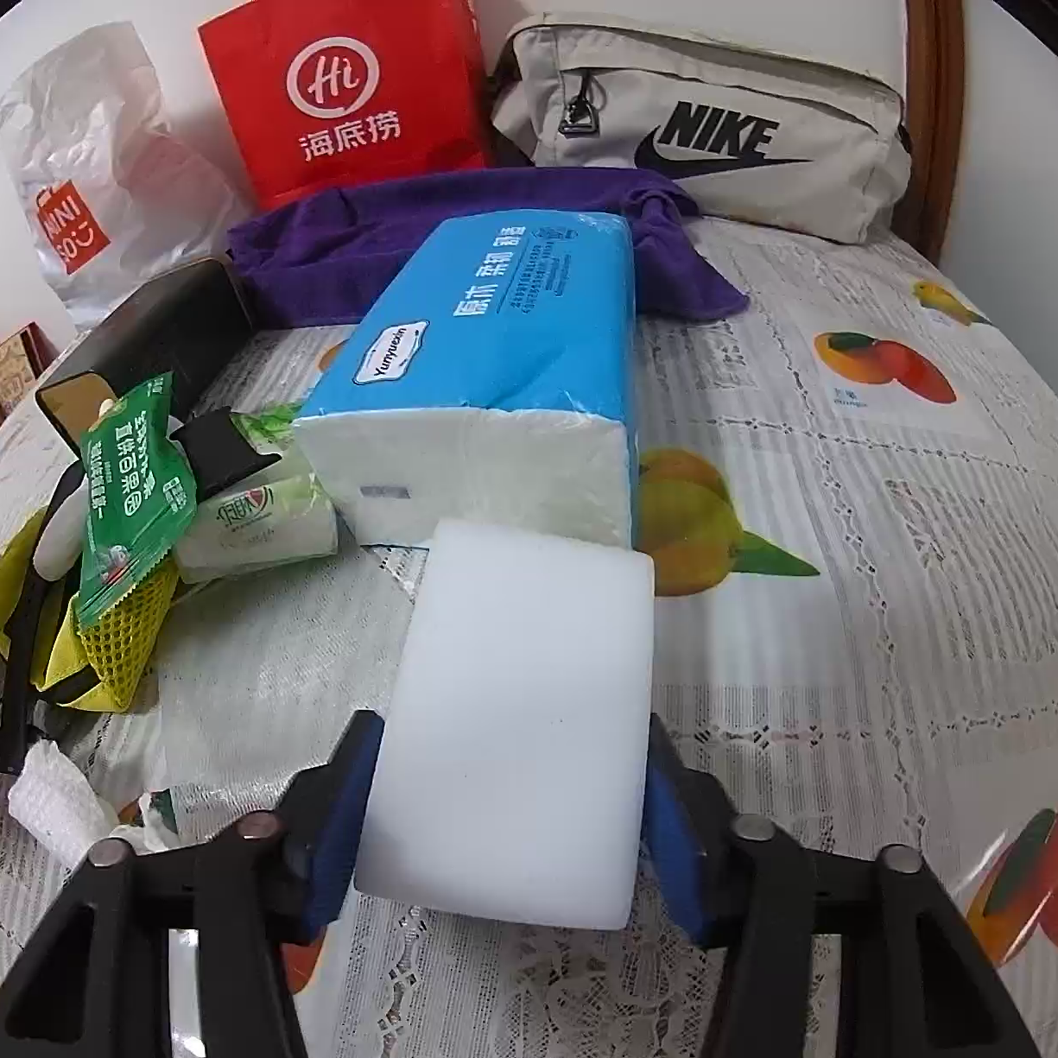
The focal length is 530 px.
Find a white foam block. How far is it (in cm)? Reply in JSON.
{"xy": [506, 797], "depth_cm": 9.2}
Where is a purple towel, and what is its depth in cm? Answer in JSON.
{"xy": [329, 278], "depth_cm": 24.7}
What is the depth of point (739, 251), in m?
0.279
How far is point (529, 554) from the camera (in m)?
0.118
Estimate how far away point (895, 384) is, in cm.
19.1
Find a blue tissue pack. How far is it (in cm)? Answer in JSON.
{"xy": [478, 395], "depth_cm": 11.8}
